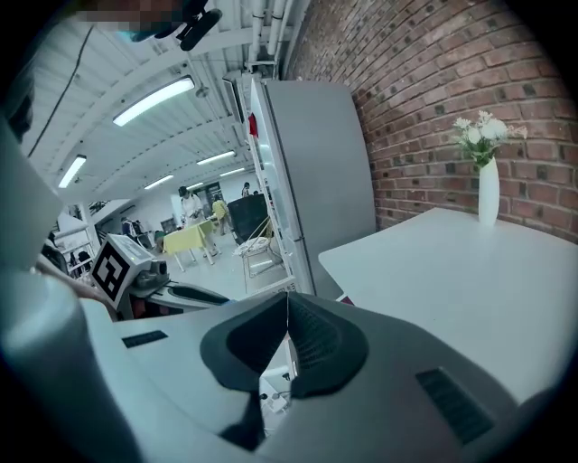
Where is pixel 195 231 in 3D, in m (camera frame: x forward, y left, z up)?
(2.163, 1.662, -0.044)

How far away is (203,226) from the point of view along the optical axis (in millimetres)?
2366

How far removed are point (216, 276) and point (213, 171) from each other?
10.726ft

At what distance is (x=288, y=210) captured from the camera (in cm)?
65.0

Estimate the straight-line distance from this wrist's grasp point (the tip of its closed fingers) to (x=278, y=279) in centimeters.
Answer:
157.6

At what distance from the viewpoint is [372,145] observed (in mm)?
682

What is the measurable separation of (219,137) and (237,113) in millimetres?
1456

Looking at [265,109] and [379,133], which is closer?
[265,109]

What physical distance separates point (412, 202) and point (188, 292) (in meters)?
0.916

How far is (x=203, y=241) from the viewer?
225.8 cm

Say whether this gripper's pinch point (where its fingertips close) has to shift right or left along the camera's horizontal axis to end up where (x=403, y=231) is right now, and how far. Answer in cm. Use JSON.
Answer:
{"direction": "right", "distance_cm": 37.3}

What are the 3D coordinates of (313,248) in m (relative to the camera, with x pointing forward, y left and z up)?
(0.727, -0.135, -0.106)

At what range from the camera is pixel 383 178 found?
0.702 meters

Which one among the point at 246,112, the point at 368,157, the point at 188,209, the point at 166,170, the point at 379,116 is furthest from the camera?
the point at 166,170

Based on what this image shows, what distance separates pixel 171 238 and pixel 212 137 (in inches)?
112.41

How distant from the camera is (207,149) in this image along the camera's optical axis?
11.371 ft

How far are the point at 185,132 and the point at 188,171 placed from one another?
1.448 metres

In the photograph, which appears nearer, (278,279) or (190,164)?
(278,279)

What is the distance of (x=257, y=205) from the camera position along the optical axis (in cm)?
165.9

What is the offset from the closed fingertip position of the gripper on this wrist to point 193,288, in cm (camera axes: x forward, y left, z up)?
(7.7, 14.6, -4.2)

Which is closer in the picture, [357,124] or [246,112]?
[357,124]

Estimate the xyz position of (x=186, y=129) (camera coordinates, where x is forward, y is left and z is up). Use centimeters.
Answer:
(234.9, 240.9, 232.7)

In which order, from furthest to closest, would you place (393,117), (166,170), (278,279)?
(166,170) > (278,279) > (393,117)

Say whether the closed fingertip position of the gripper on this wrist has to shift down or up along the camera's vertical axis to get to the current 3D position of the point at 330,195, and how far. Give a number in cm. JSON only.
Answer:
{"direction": "up", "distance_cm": 22.4}

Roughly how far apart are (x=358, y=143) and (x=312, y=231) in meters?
0.573

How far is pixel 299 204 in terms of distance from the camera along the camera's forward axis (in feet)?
2.148

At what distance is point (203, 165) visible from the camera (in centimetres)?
365.0
